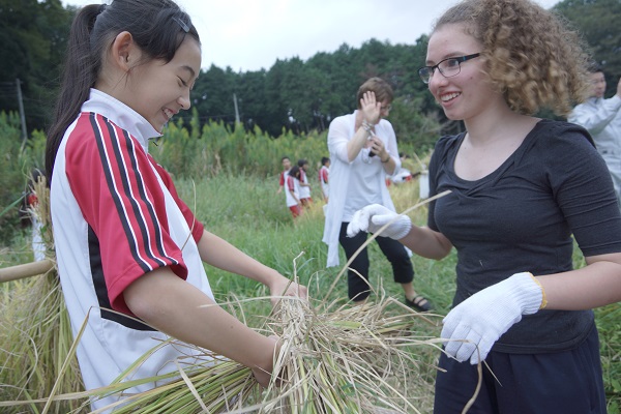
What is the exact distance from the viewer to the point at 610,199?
47.9 inches

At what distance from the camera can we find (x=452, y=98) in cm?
145

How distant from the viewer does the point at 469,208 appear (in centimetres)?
140

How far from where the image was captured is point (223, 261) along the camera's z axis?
139 cm

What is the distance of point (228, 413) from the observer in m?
0.81

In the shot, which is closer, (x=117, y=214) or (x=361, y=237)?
(x=117, y=214)

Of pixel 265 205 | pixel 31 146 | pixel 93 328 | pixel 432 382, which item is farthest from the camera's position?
pixel 31 146

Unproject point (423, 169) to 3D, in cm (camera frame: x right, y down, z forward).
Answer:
(224, -75, 939)

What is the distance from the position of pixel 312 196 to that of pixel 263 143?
343cm

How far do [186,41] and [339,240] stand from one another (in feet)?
8.63

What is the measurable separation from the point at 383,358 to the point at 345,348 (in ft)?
0.34

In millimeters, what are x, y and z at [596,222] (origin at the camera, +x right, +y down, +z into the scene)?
(726, 38, 1208)

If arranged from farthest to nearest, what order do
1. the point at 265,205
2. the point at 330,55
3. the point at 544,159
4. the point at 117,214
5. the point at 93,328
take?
1. the point at 330,55
2. the point at 265,205
3. the point at 544,159
4. the point at 93,328
5. the point at 117,214

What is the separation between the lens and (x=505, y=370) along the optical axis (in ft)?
4.47

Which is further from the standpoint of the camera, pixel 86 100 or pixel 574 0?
pixel 574 0

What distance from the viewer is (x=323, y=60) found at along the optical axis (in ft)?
185

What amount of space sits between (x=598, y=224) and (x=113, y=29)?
4.13 ft

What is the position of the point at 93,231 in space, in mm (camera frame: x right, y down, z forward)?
(-424, 48, 931)

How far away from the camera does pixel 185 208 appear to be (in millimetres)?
1306

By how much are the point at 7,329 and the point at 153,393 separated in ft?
3.24

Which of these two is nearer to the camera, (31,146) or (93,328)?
(93,328)

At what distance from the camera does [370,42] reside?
54.9 meters

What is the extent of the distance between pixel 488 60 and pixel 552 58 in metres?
0.18
